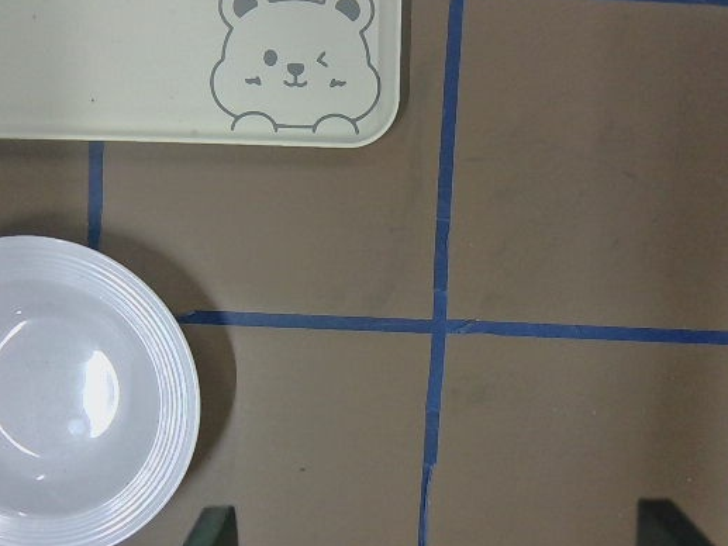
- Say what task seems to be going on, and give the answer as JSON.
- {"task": "possibly handling or arranging a white dish and a pale tray on a taped surface", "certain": false}
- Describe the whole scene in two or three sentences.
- A brown surface is marked with strips of blue tape that cross to form a grid. A shiny white round dish sits at the left edge, and a pale tray with a cartoon animal drawing lies at the top left. Two dark gripper tips are just visible along the bottom edge.
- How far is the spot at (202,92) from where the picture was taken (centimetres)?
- around 45.4 centimeters
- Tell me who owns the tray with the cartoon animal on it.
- I can't tell who owns the tray from the photo.
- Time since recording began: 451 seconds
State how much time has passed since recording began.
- 451 seconds have passed since recording began.
